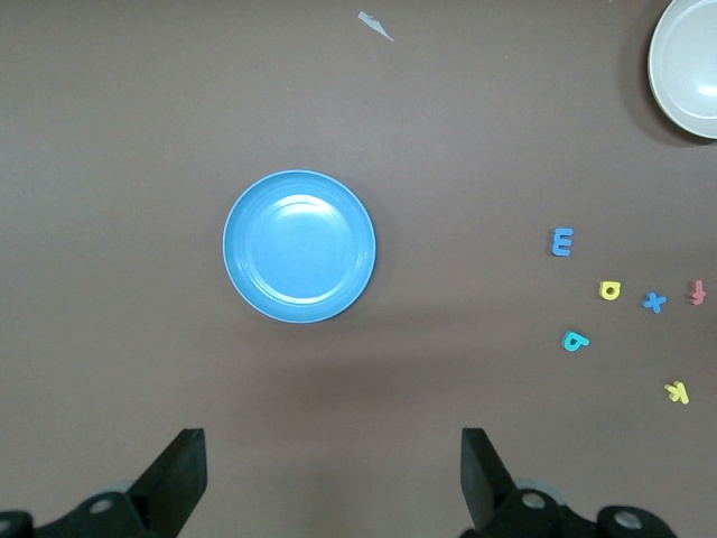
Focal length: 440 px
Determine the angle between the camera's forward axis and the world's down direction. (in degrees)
7°.

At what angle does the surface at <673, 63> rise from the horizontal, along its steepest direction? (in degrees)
8°.

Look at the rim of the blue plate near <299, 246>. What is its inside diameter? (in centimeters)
19 centimeters.

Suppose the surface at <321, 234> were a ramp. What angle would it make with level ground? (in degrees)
1°.

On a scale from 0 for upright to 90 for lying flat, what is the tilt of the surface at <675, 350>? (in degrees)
90°.

